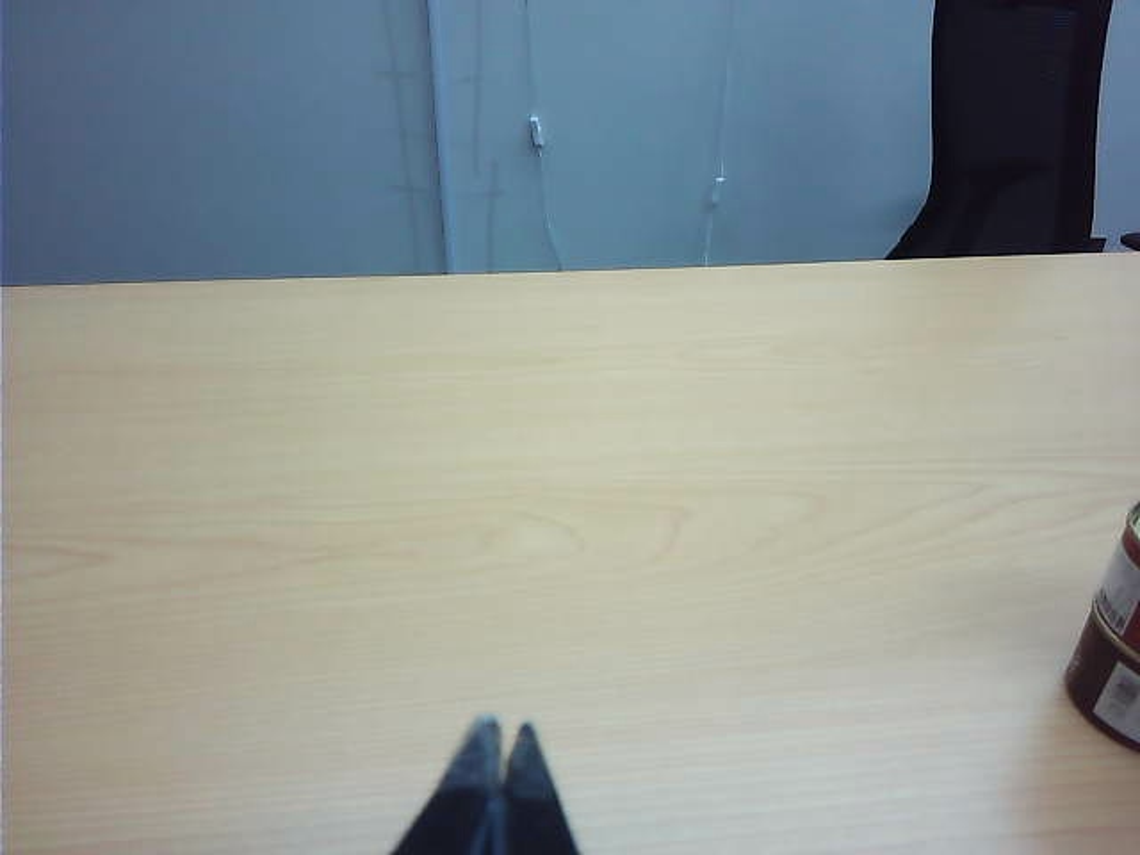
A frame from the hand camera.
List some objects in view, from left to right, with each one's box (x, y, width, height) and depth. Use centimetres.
- black office chair: [889, 0, 223, 258]; 138.8 cm
- brown can: [1065, 606, 75, 144]; 28.4 cm

